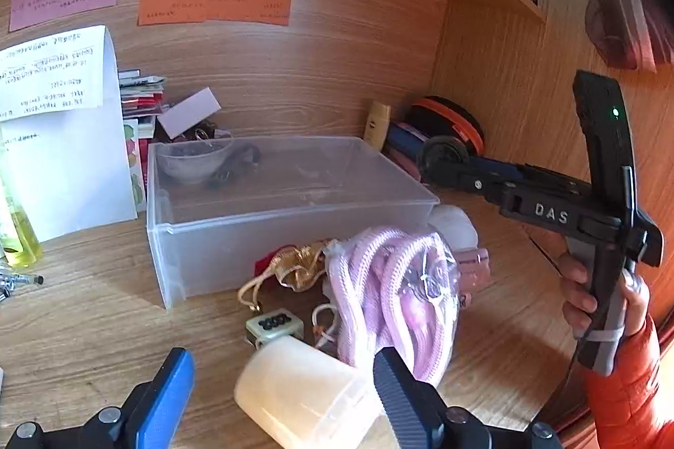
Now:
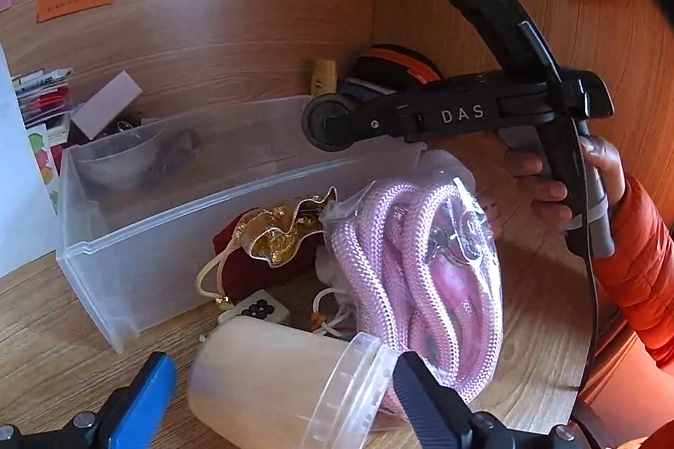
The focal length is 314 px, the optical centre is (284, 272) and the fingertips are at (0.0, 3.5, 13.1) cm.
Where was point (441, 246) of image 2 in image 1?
[411, 284]
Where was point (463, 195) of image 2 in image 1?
[438, 246]
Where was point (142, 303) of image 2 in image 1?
[194, 277]
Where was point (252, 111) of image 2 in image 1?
[309, 141]
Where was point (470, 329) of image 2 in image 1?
[424, 348]
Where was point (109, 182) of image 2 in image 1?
[179, 177]
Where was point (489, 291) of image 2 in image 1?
[443, 323]
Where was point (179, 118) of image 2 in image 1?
[248, 139]
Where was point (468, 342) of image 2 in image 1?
[421, 356]
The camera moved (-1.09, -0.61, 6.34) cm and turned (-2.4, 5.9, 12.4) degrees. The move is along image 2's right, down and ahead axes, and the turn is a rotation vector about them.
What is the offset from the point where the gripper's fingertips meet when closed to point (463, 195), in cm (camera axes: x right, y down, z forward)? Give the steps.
Match in image 1: (438, 246)
Lens distortion: too large to triangulate
Estimated depth: about 11.3 cm
Right of the camera: about 7.5 cm
Down from the camera: about -3.2 cm
Offset = (right, down, depth) - fingertips = (7.5, -3.2, 11.3) - (0.0, 3.5, 13.1) = (7.5, -6.7, -1.8) cm
Would closing now pinch that exact spot? no
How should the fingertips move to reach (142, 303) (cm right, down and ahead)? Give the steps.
Match in image 1: (194, 277)
Lens distortion: too large to triangulate
Estimated depth: about 15.6 cm
Right of the camera: about -7.6 cm
Down from the camera: about 1.7 cm
Offset = (right, down, depth) - fingertips = (-7.6, 1.7, 15.6) - (0.0, 3.5, 13.1) = (-7.6, -1.8, 2.5) cm
Would closing now pinch that exact spot? no
